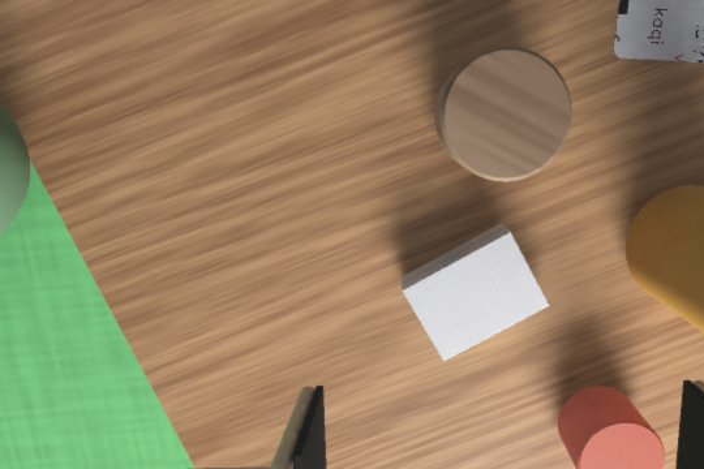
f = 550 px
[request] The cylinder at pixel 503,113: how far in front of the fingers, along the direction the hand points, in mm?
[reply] Approximately 50 mm
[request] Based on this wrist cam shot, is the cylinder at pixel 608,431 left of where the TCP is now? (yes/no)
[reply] No
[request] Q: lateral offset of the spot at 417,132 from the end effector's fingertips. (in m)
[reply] 0.019 m to the left
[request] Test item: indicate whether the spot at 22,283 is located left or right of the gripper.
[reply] Left
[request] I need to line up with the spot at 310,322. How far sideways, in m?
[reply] 0.060 m to the left
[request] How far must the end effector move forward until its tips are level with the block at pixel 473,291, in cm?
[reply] Approximately 6.8 cm
